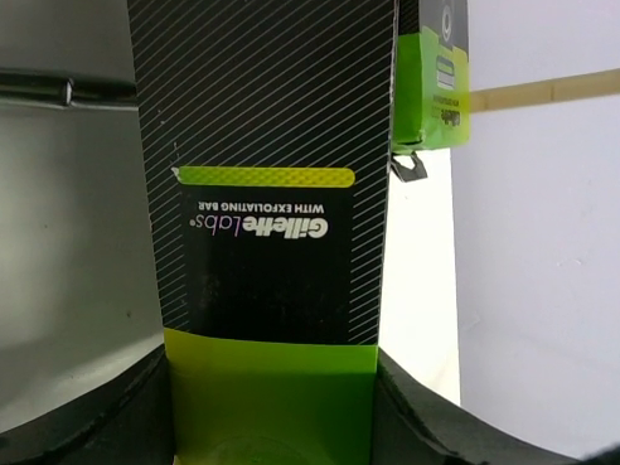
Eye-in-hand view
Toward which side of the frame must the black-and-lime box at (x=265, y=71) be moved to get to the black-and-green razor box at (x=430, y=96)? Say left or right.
right
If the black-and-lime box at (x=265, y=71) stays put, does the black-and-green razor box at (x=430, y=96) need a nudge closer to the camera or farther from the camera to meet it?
closer
